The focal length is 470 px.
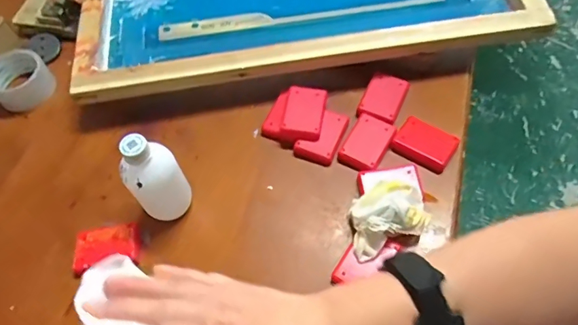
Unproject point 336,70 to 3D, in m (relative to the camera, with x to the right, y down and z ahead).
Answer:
(0.072, -0.141, 0.719)

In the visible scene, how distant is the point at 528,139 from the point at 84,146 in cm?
131.6

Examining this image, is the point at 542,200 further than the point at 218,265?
Yes

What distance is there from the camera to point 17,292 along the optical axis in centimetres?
60.6

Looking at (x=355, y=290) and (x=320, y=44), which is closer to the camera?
(x=355, y=290)

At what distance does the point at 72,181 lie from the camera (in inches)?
26.55

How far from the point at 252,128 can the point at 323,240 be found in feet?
0.670

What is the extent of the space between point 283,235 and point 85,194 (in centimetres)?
29.2

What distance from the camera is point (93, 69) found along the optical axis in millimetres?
677

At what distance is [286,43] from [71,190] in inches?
14.59

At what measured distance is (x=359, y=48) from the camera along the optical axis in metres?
0.692

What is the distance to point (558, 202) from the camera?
1372 mm

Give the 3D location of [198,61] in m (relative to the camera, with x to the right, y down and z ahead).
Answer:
(-0.132, -0.147, 0.688)

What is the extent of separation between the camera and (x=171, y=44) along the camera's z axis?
2.401 ft

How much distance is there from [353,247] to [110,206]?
34.4 centimetres

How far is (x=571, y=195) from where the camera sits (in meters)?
1.380

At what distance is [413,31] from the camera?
2.225ft

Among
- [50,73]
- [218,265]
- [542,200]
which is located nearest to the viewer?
[218,265]

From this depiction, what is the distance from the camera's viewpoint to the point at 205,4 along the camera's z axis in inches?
30.85

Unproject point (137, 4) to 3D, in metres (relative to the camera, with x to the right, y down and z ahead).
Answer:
(-0.252, -0.263, 0.789)

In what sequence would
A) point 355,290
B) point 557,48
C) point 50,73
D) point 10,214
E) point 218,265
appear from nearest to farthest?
point 355,290
point 218,265
point 10,214
point 50,73
point 557,48

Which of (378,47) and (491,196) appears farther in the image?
(491,196)

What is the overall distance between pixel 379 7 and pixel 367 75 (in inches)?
5.15
